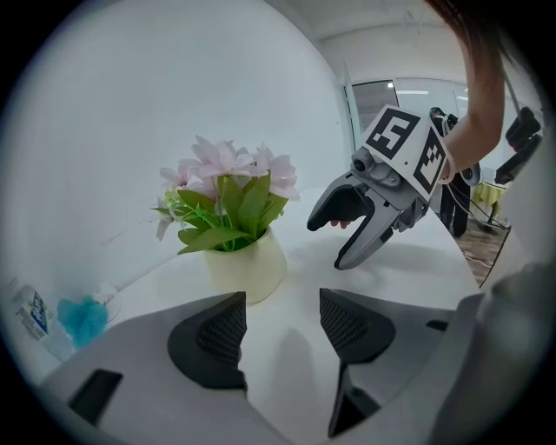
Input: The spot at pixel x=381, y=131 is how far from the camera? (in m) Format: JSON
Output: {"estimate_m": 0.105}
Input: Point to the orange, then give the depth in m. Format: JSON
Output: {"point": null, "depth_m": null}
